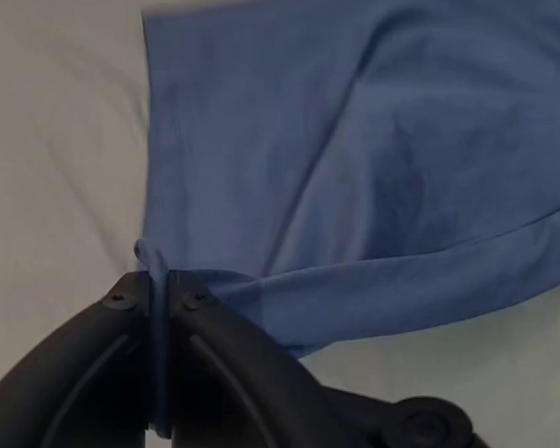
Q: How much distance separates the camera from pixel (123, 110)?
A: 11.5 inches.
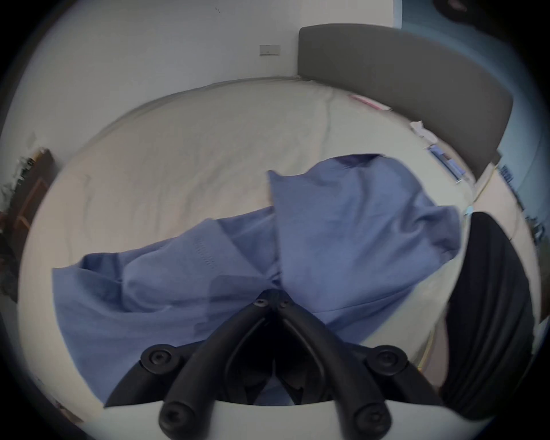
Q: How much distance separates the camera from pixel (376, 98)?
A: 24.2 inches.
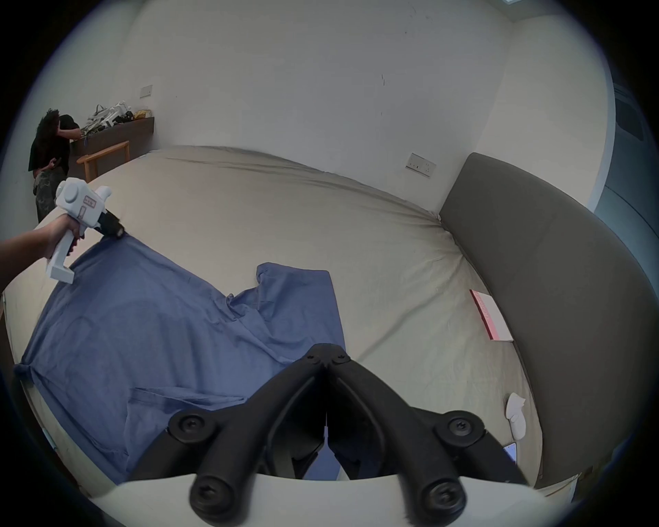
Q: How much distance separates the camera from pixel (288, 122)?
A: 35.6 inches.
